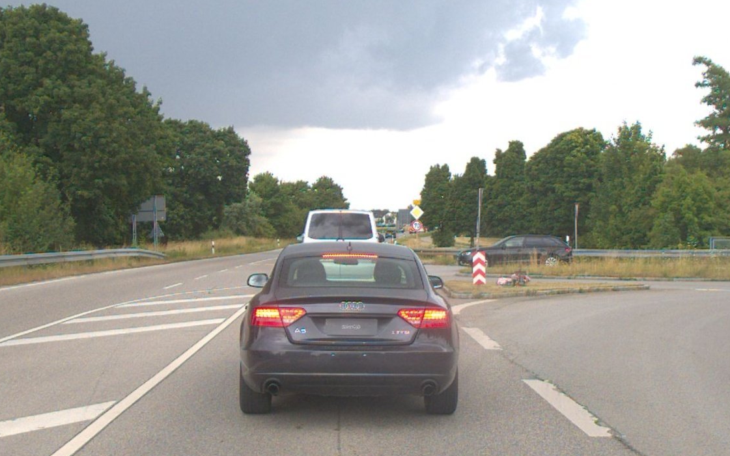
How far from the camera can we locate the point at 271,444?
772 cm

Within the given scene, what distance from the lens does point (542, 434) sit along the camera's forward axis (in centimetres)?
792

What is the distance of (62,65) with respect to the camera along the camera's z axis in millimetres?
50481

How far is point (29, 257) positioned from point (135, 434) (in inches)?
984

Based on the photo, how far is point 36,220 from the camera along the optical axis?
1498 inches

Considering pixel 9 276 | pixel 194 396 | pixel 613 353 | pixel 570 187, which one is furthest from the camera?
pixel 570 187

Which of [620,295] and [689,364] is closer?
[689,364]

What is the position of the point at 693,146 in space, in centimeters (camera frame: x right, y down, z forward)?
(1735, -410, 5544)

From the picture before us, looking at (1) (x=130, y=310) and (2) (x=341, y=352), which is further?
(1) (x=130, y=310)

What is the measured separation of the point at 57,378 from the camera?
10.9 metres

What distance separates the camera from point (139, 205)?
5356cm

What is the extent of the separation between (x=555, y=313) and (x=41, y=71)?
122 feet

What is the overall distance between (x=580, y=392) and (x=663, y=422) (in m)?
1.68

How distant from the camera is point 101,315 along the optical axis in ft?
61.1

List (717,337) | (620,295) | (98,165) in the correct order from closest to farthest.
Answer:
(717,337) → (620,295) → (98,165)

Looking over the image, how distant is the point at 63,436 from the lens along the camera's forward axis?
25.6 feet

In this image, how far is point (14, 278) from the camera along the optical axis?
28428 mm

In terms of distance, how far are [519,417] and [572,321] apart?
32.3ft

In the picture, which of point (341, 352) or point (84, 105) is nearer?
point (341, 352)

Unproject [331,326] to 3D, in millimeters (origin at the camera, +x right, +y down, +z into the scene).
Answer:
(-249, 702, 7805)

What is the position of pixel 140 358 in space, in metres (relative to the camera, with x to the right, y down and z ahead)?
(-2.67, 1.48, 12.53)

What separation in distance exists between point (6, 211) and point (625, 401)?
31269mm

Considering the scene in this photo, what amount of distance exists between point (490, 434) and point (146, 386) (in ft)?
12.7
